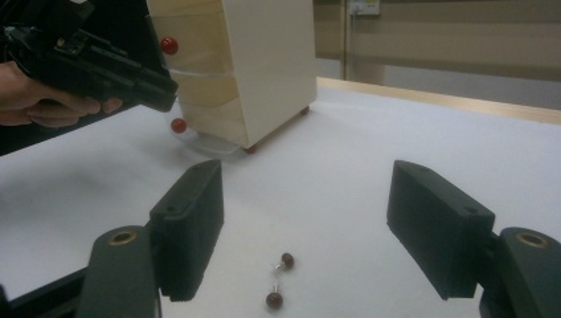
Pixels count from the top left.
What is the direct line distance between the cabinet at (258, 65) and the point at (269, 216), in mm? 164 mm
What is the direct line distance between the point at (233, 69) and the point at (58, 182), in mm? 263 mm
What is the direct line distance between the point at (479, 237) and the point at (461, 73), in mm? 1652 mm
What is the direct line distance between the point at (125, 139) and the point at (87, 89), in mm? 173 mm
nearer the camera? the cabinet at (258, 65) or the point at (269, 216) The point at (269, 216)
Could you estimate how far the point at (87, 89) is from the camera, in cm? 27.0 cm
